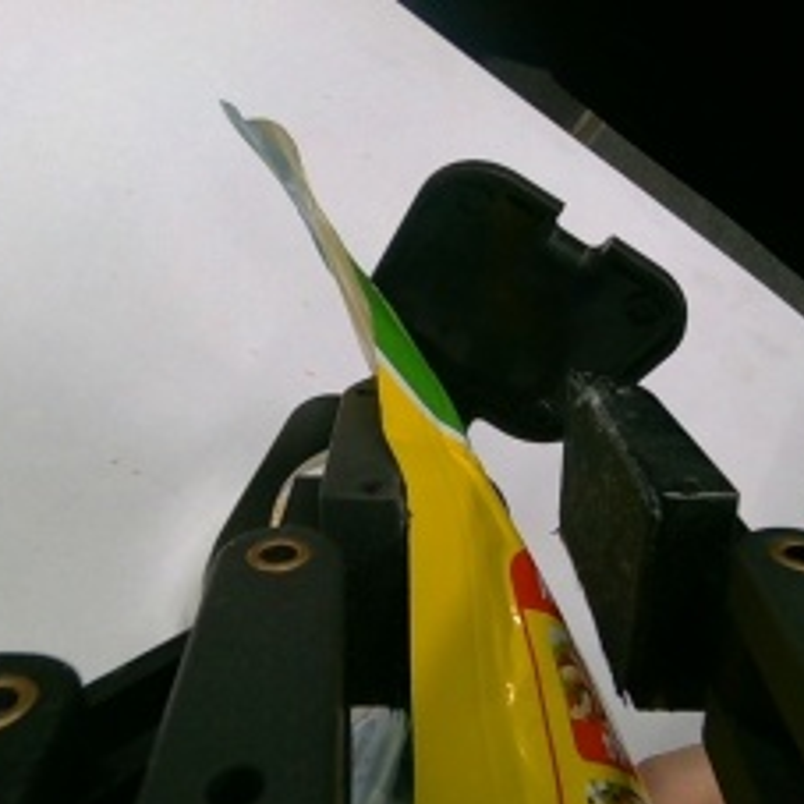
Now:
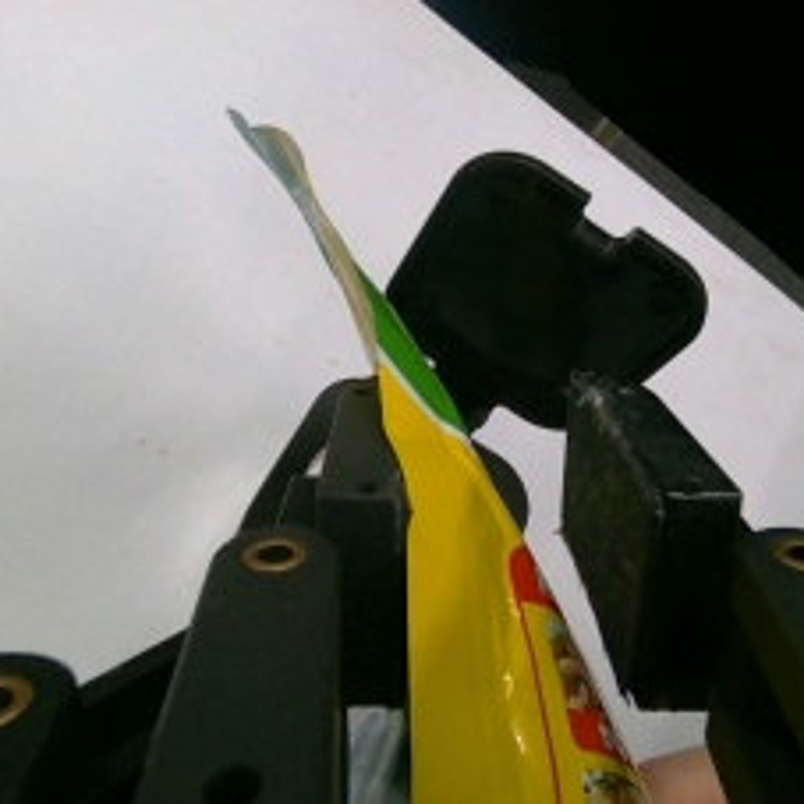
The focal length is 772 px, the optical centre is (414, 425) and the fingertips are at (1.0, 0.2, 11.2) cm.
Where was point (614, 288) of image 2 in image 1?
[591, 298]
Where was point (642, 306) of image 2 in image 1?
[621, 316]
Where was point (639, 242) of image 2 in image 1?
[614, 252]
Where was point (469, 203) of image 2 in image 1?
[439, 213]
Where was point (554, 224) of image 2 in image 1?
[527, 234]
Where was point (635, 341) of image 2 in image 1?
[618, 349]
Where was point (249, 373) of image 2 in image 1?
[224, 387]
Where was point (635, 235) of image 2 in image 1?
[610, 244]
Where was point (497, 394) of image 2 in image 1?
[474, 408]
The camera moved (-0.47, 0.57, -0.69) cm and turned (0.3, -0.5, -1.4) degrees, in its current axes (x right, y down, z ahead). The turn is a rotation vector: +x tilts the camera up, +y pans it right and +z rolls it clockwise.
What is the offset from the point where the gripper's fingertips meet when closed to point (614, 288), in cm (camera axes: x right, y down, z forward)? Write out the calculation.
In image 1: (591, 298)
Lens distortion: small
Without the rotation = (591, 298) rotated by (-0.3, 0.5, 1.4) degrees = (601, 306)
Shift in y = 306 - 288 = 18 px
Pixels from centre = 306 - 425 = -119 px
Depth = (focal length · move down - pixels from centre · move ahead) / shift = (772 · 0.57 - (-119) · (-0.69)) / 18 = (440.04 - 82.11) / 18 = 357.93 / 18 = 19.9 cm
Right of the camera = (x - centre x) · depth / focal length = (614 - 414) · 19.9 / 772 = 5.2 cm
Down from the camera = (y - centre y) · depth / focal length = (288 - 425) · 19.9 / 772 = -3.5 cm
Offset = (right, down, depth) - fingertips = (5.2, -3.5, 19.9) - (1.0, 0.2, 11.2) = (4.2, -3.7, 8.7) cm
Between the fingers? no
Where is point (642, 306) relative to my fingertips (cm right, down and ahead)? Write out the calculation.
In image 1: (621, 316)
Lens distortion: small
Without the rotation = (621, 316) rotated by (-0.3, 0.5, 1.4) degrees = (631, 325)
Shift in y = 325 - 306 = 19 px
Pixels from centre = 325 - 425 = -100 px
Depth = (focal length · move down - pixels from centre · move ahead) / shift = (772 · 0.57 - (-100) · (-0.69)) / 19 = (440.04 - 69) / 19 = 371.04 / 19 = 19.5 cm
Right of the camera = (x - centre x) · depth / focal length = (642 - 414) · 19.5 / 772 = 5.8 cm
Down from the camera = (y - centre y) · depth / focal length = (306 - 425) · 19.5 / 772 = -3.0 cm
Offset = (right, down, depth) - fingertips = (5.8, -3.0, 19.5) - (1.0, 0.2, 11.2) = (4.8, -3.2, 8.3) cm
Between the fingers? no
